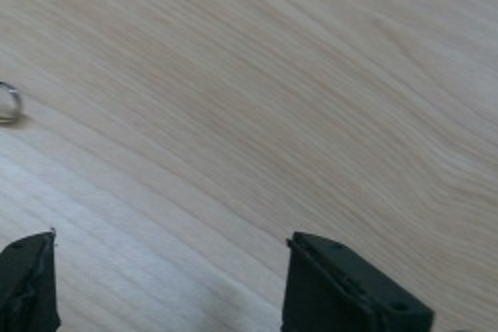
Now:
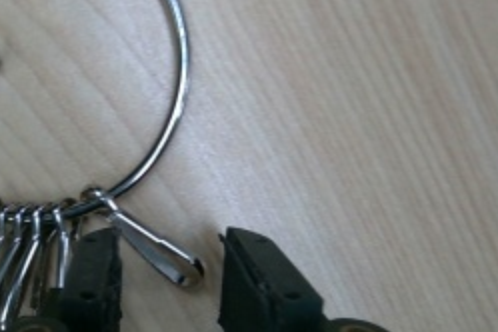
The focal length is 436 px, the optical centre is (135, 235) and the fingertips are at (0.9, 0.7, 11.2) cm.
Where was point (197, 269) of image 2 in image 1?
[14, 102]
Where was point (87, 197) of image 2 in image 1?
out of view
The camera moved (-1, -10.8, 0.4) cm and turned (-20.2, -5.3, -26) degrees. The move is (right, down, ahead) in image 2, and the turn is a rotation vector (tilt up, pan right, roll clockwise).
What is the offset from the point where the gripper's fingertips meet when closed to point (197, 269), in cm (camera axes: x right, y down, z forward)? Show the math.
Match in image 1: (14, 102)
Lens distortion: small
Corrected for the turn = (14, 102) rotated by (20.2, 5.3, 26) degrees = (157, -128)
Parallax in y = -128 - 269 = -397 px
Pixels from centre = -128 - 235 = -363 px
Depth = (focal length * move down - pixels from centre * move ahead) / parallax = (436 * (-10.8) - (-363) * 0.4) / (-397) = (-4708.8 - (-145.2)) / (-397) = -4563.6 / (-397) = 11.5 cm
Right of the camera = (x - centre x) * depth / focal length = (197 - 135) * 11.5 / 436 = 1.6 cm
Down from the camera = (y - centre y) * depth / focal length = (269 - 235) * 11.5 / 436 = 0.9 cm
From the fingertips = (right, down, depth) - fingertips = (1.6, 0.9, 11.5) - (0.9, 0.7, 11.2) = (0.7, 0.2, 0.3) cm
Between the fingers? yes
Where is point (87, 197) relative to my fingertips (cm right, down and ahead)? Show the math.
Match in image 1: out of view, so can't triangulate
Depth by eye ~ 11.8 cm
Right of the camera = (x - centre x) * depth / focal length = (87 - 135) * 11.8 / 436 = -1.3 cm
Down from the camera = (y - centre y) * depth / focal length = (197 - 235) * 11.8 / 436 = -1.0 cm
From the fingertips = (right, down, depth) - fingertips = (-1.3, -1.0, 11.8) - (0.9, 0.7, 11.2) = (-2.2, -1.7, 0.6) cm
Between the fingers? maybe
